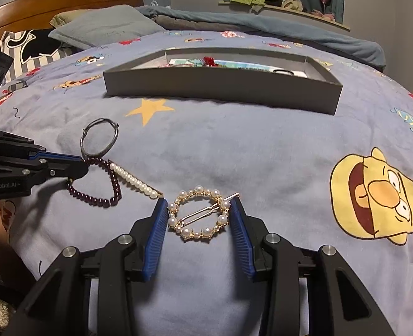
Between pixel (357, 104) and pixel (213, 199), the one that lies farther from the camera is pixel (357, 104).
Between pixel (219, 256) and pixel (292, 118), the one that lies farther from the camera is pixel (292, 118).
From where the picture was taken, pixel (76, 220) is about 116mm away.
Measured from the camera, pixel (76, 117) is 193mm away.
Looking through the camera, pixel (310, 256) is about 71mm away.
The actual distance between pixel (357, 104) and pixel (213, 199) is close to 261mm.
